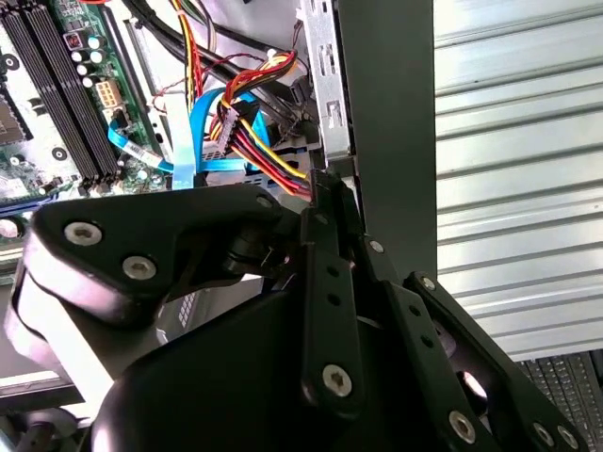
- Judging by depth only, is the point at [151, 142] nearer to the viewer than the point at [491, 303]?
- yes
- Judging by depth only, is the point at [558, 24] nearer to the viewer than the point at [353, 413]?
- no
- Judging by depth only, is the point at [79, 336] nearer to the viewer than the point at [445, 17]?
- yes
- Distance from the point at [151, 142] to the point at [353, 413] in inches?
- 12.1 inches
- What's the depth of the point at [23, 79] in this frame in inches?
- 11.3 inches
